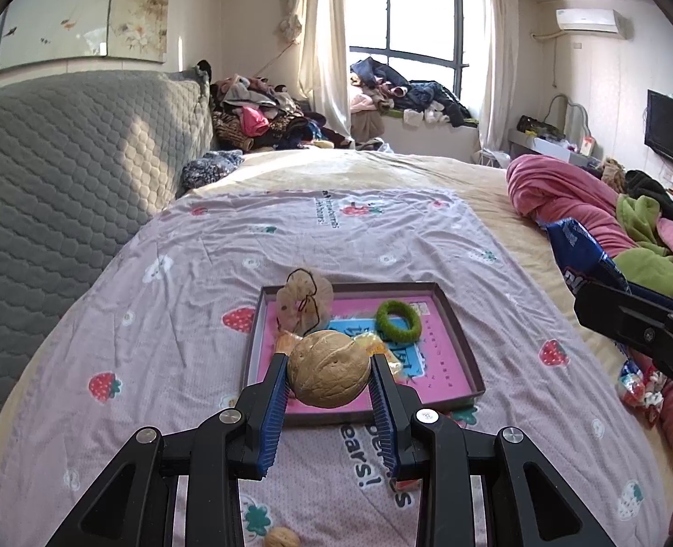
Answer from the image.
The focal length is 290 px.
The spot at (x=272, y=374) is at a depth of 0.100 m.
The spot at (x=274, y=344) appears at a camera distance of 0.400 m.
Seen from the camera, the spot at (x=110, y=173) lies at a depth of 0.615 m.
Between the spot at (x=114, y=430) and the spot at (x=231, y=63), the one that comes first in depth is the spot at (x=114, y=430).
The distance from the camera to the spot at (x=307, y=120) is 1.718 m.
The distance between the lens and the spot at (x=376, y=218) is 0.728 m.
The direct distance between the spot at (x=231, y=63) and the spot at (x=272, y=374) works out to 2.788 m.
